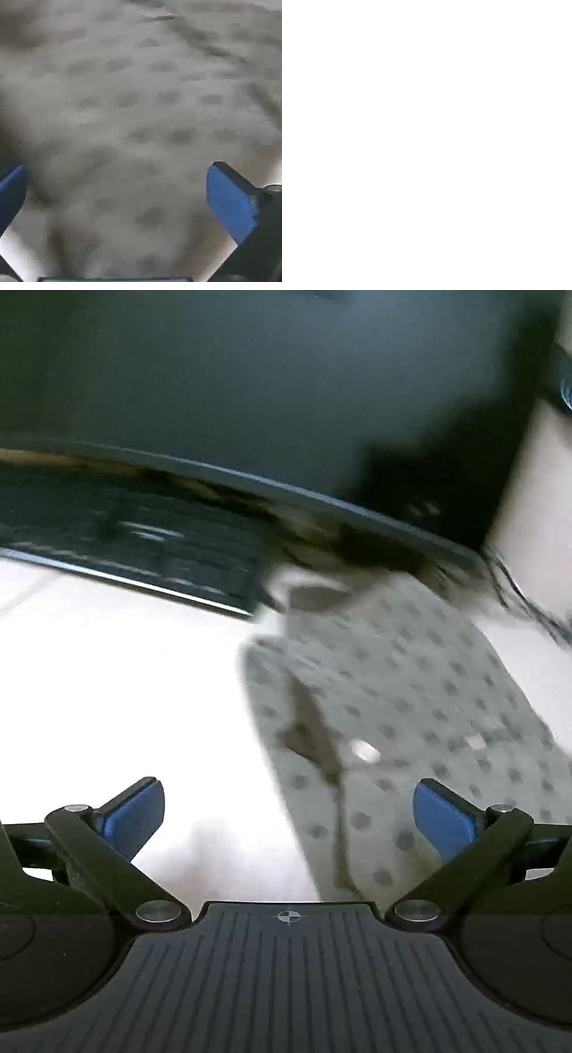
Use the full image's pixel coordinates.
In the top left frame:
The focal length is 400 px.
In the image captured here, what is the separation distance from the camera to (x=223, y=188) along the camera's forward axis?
122mm

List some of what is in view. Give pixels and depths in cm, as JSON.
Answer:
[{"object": "garment", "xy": [137, 77], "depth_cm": 23.2}]

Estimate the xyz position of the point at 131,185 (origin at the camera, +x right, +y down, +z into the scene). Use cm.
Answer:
(-0.5, 2.2, 19.6)

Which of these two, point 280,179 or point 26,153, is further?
point 280,179

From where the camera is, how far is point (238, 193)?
0.366 feet

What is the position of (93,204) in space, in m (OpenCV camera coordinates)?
(-0.023, 0.031, 0.192)

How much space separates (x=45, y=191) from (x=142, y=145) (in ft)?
0.180

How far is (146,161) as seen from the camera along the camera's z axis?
0.202 metres

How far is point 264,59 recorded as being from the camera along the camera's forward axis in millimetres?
269

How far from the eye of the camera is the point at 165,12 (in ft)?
0.859

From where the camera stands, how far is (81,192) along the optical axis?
0.194 m

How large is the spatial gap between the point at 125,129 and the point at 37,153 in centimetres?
4.8

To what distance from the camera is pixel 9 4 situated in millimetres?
265

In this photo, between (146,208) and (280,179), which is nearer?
(146,208)

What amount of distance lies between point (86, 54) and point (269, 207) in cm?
17.5

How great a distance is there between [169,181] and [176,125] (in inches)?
1.32

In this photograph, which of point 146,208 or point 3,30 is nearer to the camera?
point 146,208

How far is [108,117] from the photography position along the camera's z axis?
213 mm
